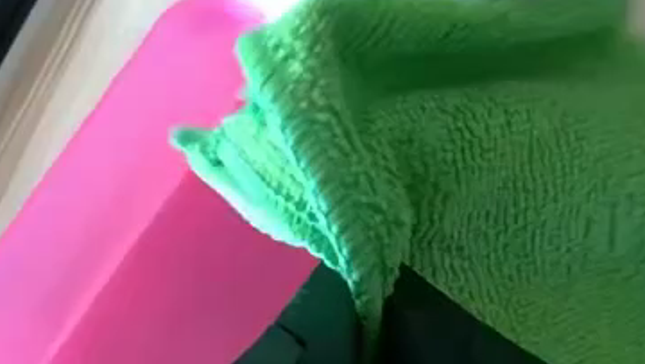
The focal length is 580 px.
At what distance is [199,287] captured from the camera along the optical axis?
0.809 ft

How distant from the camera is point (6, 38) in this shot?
0.28 m

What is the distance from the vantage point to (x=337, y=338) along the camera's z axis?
7.0 centimetres

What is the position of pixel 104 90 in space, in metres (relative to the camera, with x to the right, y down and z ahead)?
(-0.102, -0.043, 0.269)

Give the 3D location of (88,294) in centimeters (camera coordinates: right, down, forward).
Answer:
(-10.3, 5.0, 25.2)

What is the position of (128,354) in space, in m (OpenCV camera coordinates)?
(-0.083, 0.074, 0.247)

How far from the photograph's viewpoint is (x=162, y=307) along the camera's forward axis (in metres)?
0.25

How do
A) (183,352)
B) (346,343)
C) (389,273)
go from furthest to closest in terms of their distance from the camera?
(183,352) > (389,273) > (346,343)

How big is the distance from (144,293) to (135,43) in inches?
4.56

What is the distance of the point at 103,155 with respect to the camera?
0.26 metres

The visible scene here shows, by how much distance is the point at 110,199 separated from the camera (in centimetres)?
25.9

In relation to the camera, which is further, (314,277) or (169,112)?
(169,112)

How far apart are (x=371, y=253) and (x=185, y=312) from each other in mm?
175

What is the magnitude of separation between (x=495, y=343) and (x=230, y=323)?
18.7 cm

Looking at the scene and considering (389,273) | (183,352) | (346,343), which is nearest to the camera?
(346,343)

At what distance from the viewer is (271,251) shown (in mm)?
244

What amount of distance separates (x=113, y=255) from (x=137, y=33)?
10.4 cm

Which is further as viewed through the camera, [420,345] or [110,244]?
[110,244]

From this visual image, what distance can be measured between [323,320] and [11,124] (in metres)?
0.25

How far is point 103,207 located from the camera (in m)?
0.26

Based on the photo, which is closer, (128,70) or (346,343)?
(346,343)

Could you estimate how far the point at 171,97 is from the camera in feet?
0.86

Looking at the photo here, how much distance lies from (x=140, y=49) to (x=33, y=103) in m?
0.06
